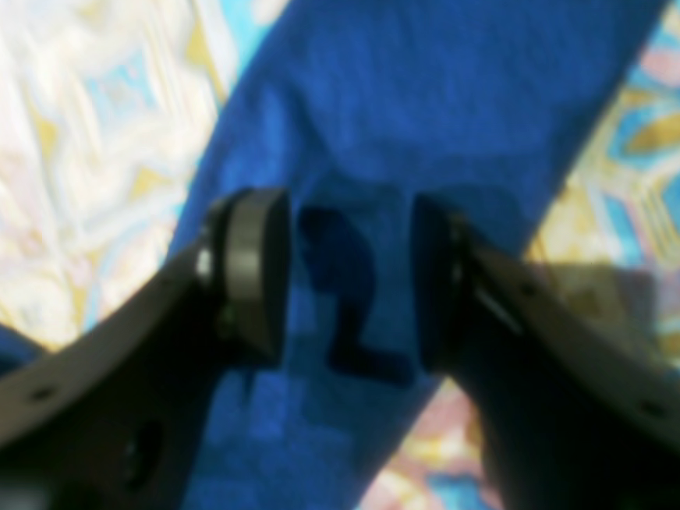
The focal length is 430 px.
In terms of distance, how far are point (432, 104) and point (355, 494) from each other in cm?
12.1

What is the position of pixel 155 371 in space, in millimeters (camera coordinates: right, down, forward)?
(-31, 19, 72)

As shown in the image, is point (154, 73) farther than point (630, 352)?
Yes

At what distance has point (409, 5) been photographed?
0.421ft

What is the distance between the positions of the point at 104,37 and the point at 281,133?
86 millimetres

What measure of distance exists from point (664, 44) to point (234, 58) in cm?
13.0

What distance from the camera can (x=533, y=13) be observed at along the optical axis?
0.12 meters

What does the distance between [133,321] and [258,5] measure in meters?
0.12

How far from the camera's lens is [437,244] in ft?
0.32

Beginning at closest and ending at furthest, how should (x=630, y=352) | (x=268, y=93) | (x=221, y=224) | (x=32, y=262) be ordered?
(x=221, y=224)
(x=630, y=352)
(x=268, y=93)
(x=32, y=262)

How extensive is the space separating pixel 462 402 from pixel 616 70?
0.341 ft

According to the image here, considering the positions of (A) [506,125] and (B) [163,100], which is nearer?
(A) [506,125]

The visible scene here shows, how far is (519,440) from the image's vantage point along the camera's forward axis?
0.07 metres

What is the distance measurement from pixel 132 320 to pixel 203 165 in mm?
85

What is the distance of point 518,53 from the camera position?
121 millimetres

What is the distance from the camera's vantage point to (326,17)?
0.442ft

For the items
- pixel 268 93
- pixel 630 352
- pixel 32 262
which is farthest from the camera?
pixel 32 262

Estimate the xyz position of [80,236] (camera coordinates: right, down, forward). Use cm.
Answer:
(-9.8, -0.7, 16.2)

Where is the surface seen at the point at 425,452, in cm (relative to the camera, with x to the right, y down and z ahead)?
(2.6, 5.9, 12.9)

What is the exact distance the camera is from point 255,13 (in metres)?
0.14

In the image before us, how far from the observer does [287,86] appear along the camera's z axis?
138 mm

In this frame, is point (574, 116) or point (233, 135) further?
point (233, 135)

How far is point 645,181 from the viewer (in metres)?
0.12
